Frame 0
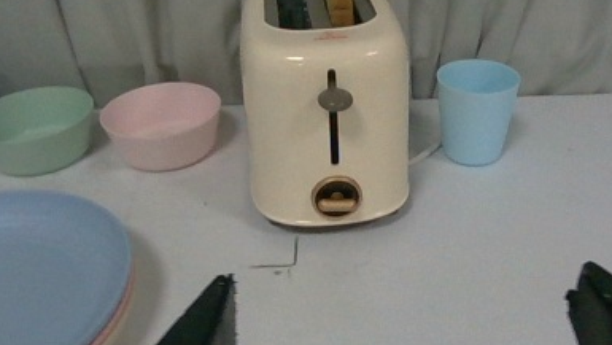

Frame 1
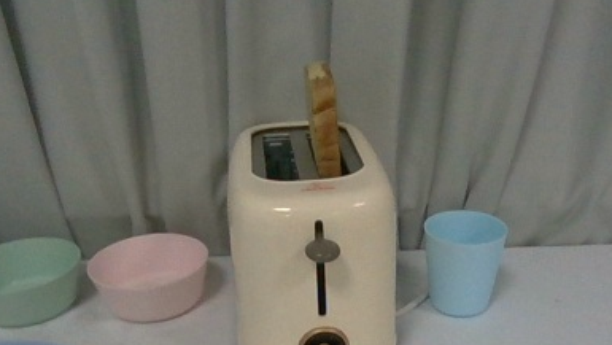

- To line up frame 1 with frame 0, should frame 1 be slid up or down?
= up
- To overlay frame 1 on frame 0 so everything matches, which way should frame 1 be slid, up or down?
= up
